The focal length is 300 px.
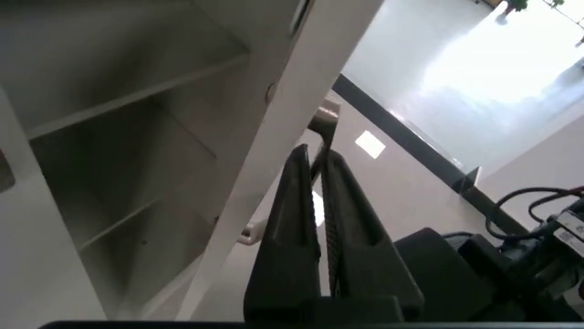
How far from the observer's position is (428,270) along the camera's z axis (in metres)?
0.270

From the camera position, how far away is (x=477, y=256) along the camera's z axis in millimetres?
294

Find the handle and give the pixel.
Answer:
(325, 116)

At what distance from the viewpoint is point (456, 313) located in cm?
24.6

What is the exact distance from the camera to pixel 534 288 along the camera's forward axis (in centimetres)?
25.5

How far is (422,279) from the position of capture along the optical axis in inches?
10.36

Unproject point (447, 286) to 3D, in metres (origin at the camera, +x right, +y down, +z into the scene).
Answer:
(0.138, 0.105, 0.259)

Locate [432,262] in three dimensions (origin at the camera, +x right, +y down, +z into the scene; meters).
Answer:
(0.132, 0.088, 0.275)

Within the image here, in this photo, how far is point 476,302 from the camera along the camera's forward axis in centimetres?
25.3

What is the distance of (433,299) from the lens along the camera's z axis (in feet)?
0.826

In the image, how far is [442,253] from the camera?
0.922 feet

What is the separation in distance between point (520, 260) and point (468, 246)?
4.4 cm
